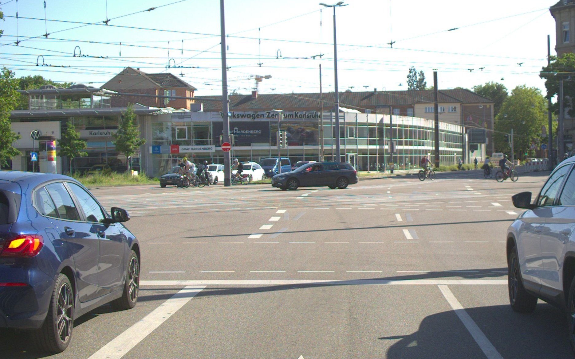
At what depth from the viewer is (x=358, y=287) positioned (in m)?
13.3

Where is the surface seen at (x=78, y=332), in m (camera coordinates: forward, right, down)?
(8.63, -1.71, 1.25)

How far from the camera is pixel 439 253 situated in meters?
18.4

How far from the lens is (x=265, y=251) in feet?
61.8

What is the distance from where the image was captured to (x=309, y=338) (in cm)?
936

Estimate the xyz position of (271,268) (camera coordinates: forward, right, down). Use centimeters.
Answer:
(1564, -23, 131)

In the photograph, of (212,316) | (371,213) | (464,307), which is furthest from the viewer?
(371,213)

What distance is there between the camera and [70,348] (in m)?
8.31

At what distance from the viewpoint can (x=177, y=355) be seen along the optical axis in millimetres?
8449

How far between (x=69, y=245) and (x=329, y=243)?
489 inches

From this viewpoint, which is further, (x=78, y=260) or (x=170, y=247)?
(x=170, y=247)

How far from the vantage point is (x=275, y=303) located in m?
11.6

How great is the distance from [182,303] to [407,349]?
11.9 ft

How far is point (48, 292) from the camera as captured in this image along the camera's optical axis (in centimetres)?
781

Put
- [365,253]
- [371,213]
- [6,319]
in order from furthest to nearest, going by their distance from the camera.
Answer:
1. [371,213]
2. [365,253]
3. [6,319]

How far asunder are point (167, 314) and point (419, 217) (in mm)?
18944

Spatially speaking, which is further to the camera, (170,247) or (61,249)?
(170,247)

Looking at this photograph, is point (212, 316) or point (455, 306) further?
point (455, 306)

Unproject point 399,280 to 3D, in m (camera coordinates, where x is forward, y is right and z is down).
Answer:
(14.14, 1.50, 1.35)

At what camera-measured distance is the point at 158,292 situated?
1268 centimetres

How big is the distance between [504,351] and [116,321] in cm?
384

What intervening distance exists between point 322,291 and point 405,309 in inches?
66.5

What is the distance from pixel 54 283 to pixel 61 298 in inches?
8.9
